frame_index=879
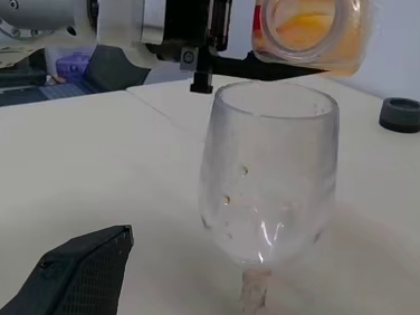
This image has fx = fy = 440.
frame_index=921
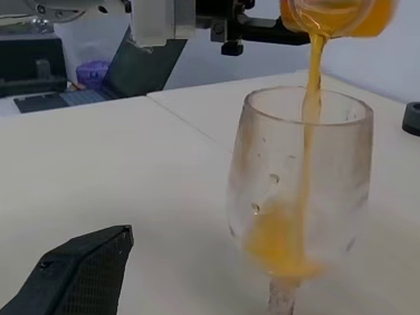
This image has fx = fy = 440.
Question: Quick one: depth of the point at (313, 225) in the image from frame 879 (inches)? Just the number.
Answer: 8.2

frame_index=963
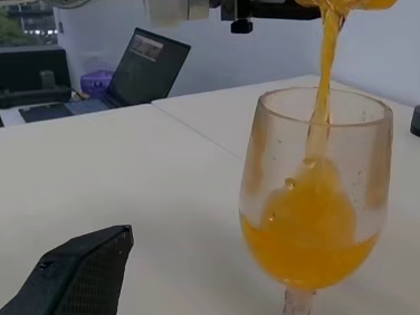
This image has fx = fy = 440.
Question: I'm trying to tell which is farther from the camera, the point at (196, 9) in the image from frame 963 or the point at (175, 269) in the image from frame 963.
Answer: point at (175, 269) in the image from frame 963

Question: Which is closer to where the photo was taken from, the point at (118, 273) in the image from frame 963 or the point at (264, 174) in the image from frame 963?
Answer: point at (118, 273) in the image from frame 963

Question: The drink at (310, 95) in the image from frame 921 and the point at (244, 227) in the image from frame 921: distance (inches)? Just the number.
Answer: 2.8

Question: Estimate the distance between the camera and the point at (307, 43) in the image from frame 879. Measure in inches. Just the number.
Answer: 8.1

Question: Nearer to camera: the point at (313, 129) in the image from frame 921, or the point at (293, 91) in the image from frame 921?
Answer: point at (313, 129) in the image from frame 921

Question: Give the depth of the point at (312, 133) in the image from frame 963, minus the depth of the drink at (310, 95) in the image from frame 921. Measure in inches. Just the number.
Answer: -1.6

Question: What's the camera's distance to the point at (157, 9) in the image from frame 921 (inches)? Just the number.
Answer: 9.4

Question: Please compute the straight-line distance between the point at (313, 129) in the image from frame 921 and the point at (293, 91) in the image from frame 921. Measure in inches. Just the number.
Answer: 1.4

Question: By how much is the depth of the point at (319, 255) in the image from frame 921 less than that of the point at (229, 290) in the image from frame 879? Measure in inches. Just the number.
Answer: 4.7

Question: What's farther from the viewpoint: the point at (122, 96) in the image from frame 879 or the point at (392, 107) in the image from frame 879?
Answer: point at (122, 96) in the image from frame 879

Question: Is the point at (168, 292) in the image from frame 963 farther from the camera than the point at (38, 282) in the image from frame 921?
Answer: Yes

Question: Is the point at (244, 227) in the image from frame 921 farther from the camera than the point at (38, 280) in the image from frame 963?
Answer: Yes

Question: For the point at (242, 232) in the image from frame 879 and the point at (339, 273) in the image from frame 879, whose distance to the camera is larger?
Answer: point at (339, 273) in the image from frame 879

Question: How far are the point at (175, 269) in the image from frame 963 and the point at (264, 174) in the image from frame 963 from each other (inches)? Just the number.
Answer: 7.3

